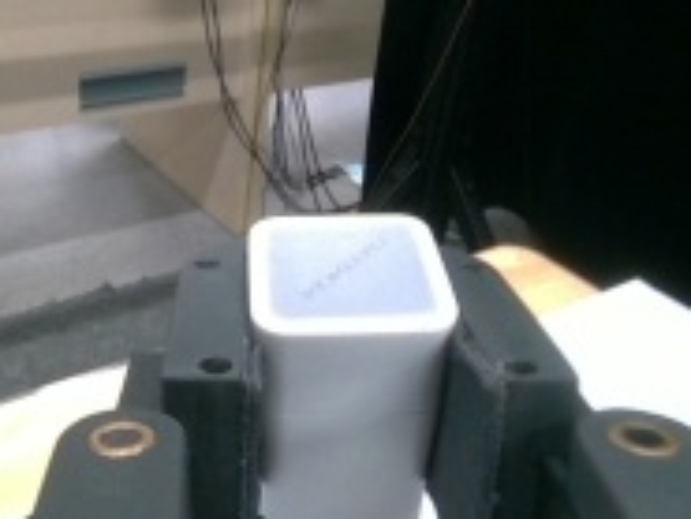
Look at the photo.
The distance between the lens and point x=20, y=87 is 1.32 m.
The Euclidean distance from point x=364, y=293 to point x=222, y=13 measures 1.49 m.
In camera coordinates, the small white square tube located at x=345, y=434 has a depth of 0.09 m.
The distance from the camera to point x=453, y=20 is 1.39 m.
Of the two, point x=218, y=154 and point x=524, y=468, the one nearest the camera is point x=524, y=468.
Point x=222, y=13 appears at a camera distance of 1.49 m.
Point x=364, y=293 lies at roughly 0.09 m from the camera.
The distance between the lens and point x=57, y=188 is 1.87 m.
